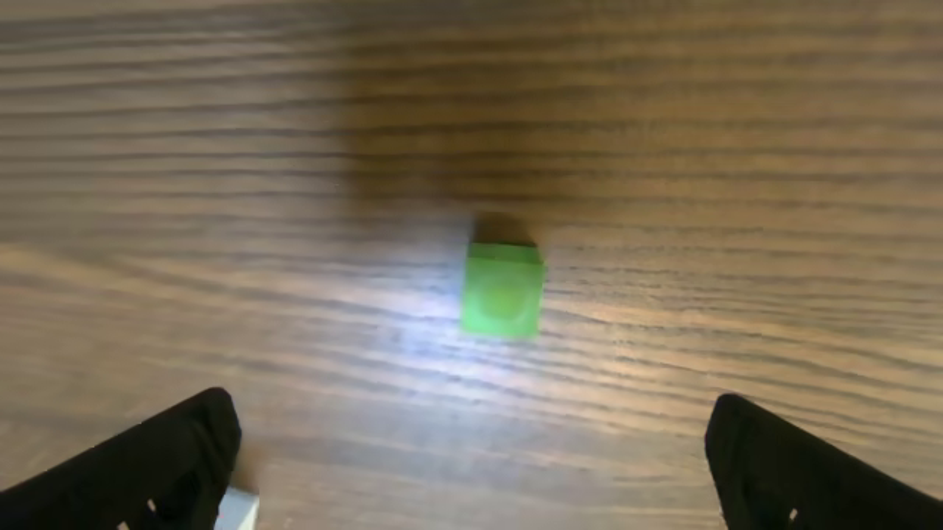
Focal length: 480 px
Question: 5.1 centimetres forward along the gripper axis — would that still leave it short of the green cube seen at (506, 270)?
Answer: yes

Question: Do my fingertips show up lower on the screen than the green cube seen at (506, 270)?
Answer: Yes.

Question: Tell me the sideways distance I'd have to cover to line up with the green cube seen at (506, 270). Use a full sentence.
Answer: I need to move sideways to line up with the green cube seen at (506, 270), and the move is 11 millimetres right.

